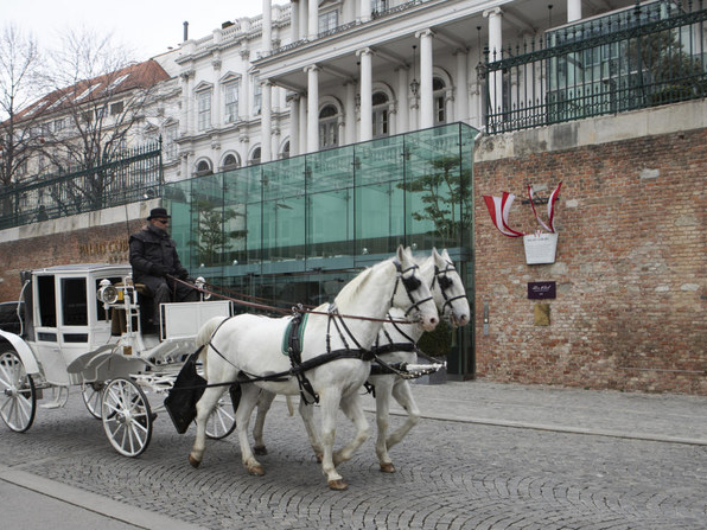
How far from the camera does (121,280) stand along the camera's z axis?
878 centimetres

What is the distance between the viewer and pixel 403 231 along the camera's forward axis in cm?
1633

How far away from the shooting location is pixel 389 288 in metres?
6.17

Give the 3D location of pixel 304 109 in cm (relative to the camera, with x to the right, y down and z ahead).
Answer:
(-275, -871, 3686)

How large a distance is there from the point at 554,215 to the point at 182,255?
1347 centimetres

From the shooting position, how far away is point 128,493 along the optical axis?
19.6 ft

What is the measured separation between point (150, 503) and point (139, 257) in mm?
3203

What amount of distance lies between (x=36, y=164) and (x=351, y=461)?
4231 cm

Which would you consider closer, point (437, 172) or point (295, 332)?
point (295, 332)

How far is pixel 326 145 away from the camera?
36.5 metres

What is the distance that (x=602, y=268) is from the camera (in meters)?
12.8

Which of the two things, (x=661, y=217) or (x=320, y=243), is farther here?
(x=320, y=243)

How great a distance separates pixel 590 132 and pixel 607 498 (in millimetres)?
9372

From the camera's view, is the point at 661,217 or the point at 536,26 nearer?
the point at 661,217

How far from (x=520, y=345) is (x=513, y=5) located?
1822 cm

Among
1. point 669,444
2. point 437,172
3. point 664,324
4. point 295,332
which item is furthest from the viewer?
point 437,172

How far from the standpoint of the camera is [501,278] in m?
14.1

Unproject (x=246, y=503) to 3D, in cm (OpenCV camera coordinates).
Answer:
(-91, 203, 560)

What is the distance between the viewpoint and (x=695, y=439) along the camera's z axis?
25.2 ft

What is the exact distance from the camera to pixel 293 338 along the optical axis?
6.32 metres

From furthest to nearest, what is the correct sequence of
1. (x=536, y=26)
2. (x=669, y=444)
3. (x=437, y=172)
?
1. (x=536, y=26)
2. (x=437, y=172)
3. (x=669, y=444)

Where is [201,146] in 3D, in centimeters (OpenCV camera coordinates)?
(-1061, -827, 4600)

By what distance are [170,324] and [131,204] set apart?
18719 mm
